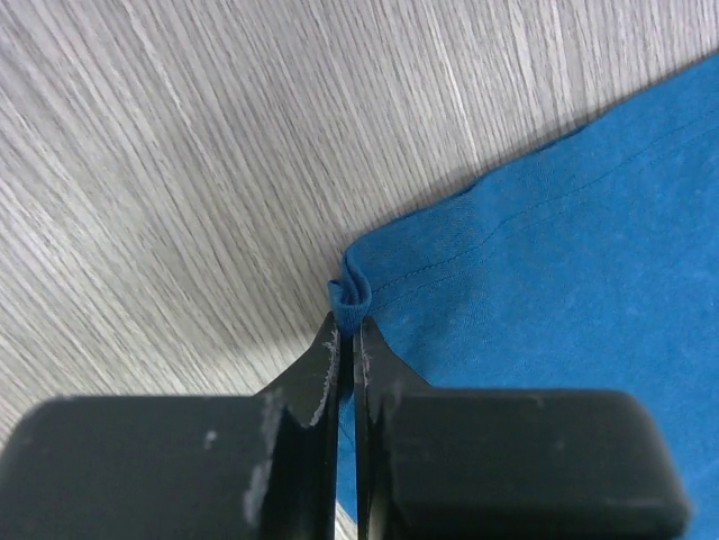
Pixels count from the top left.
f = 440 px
Q: Please identify which of pixel (542, 467) and pixel (197, 155) is nearest the camera.
A: Pixel (542, 467).
Q: Estimate depth: pixel (682, 43). In centimetres, please. Roughly is fine.
A: 15 centimeters.
Q: I need to know which is nearer the camera, pixel (253, 110) or pixel (666, 239).
A: Pixel (253, 110).
